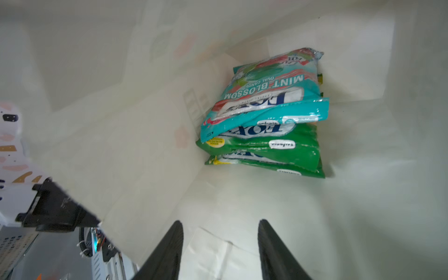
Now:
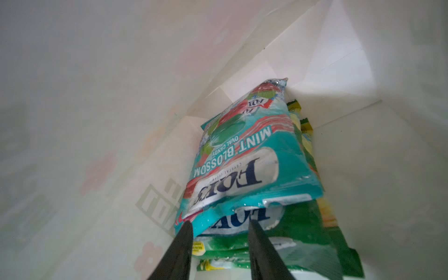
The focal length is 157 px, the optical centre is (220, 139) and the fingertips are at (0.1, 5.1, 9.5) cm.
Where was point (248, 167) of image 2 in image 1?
[280, 95]
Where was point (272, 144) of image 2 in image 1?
[302, 85]
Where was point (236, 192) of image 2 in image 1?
[263, 107]
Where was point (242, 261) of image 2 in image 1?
[247, 159]
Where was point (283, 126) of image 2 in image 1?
[312, 78]
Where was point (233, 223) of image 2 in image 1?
[249, 133]
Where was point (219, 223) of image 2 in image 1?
[238, 131]
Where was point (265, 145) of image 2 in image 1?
[296, 85]
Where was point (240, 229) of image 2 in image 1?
[256, 135]
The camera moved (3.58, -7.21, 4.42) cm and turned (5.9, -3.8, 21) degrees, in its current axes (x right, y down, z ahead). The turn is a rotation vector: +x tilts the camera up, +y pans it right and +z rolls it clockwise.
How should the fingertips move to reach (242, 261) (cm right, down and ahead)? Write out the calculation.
Same point in image 1: (247, 159)
Lens distortion: small
Corrected for the turn = (247, 159) rotated by (-5.9, 3.8, -21) degrees = (267, 162)
Shift in y = 162 - 261 = -99 px
Pixels from centre = 162 - 139 = 23 px
Depth = (focal length * move down - pixels from centre * move ahead) / shift = (157 * (-7.21) - 23 * 4.42) / (-99) = (-1131.97 - 101.66) / (-99) = -1233.63 / (-99) = 12.5 cm
Right of the camera ~ 1.7 cm
Down from the camera ~ 9.1 cm
Offset = (right, down, depth) - fingertips = (1.7, 9.1, 12.5) - (0.1, 5.1, 9.5) = (1.6, 4.0, 3.0) cm
Would closing now pinch that exact spot? no
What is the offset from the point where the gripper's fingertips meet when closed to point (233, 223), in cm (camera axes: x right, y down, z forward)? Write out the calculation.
Same point in image 1: (249, 133)
Lens distortion: small
Corrected for the turn = (249, 133) rotated by (-5.9, 3.8, -21) degrees = (258, 137)
Shift in y = 137 - 223 = -86 px
Pixels from centre = 137 - 139 = -2 px
Depth = (focal length * move down - pixels from centre * move ahead) / shift = (157 * (-7.21) - (-2) * 4.42) / (-86) = (-1131.97 - (-8.84)) / (-86) = -1123.13 / (-86) = 13.1 cm
Right of the camera ~ 1.1 cm
Down from the camera ~ 6.5 cm
Offset = (right, down, depth) - fingertips = (1.1, 6.5, 13.1) - (0.1, 5.1, 9.5) = (1.0, 1.4, 3.6) cm
Would closing now pinch that exact spot? no
